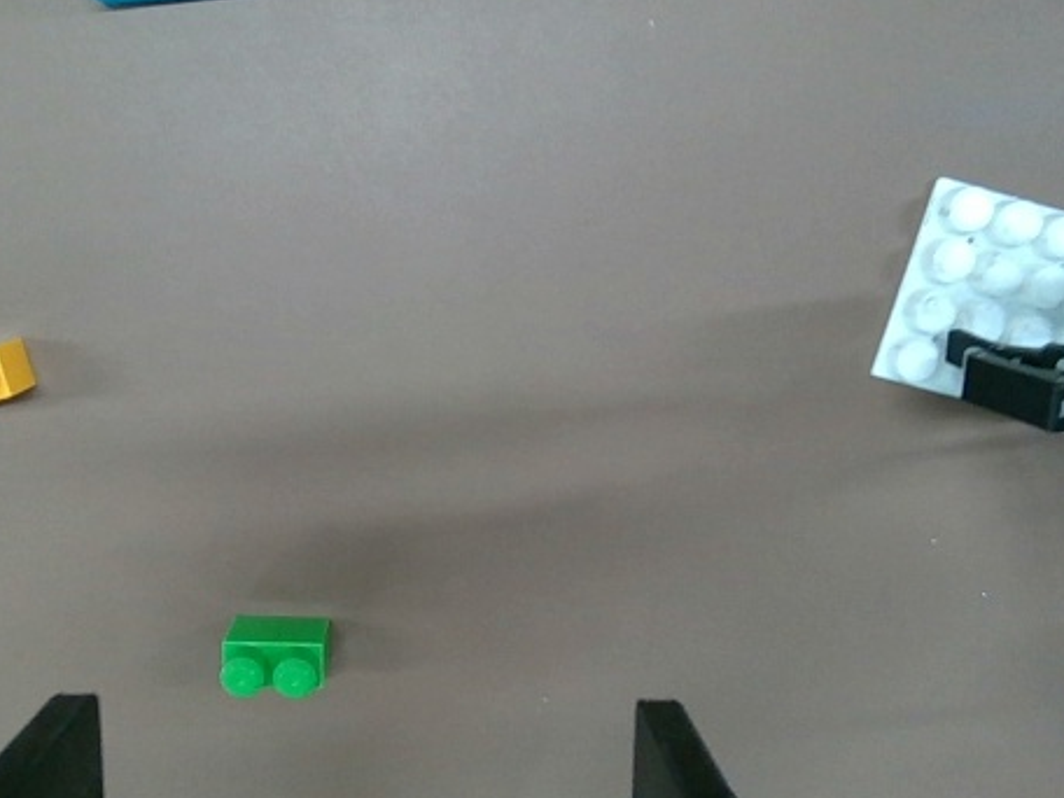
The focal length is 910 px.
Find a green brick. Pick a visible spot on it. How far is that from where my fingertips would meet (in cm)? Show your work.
Where the fingertips would meet: at (372, 718), depth ~ 16.4 cm
Green brick: at (278, 652), depth ~ 55.6 cm
Forward = object depth - fingertip depth = 55.6 - 16.4 = 39.2 cm
Right of the fingertips ~ -8.2 cm
Down from the fingertips ~ 10.7 cm
Straight-line distance = sqrt(forward**2 + right**2 + down**2) = sqrt(39.2**2 + (-8.2)**2 + 10.7**2) = 41.5 cm
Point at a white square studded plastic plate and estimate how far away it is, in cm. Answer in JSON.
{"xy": [1016, 271], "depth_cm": 54.4}
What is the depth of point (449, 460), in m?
0.580
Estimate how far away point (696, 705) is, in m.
0.615
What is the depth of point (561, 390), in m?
0.572
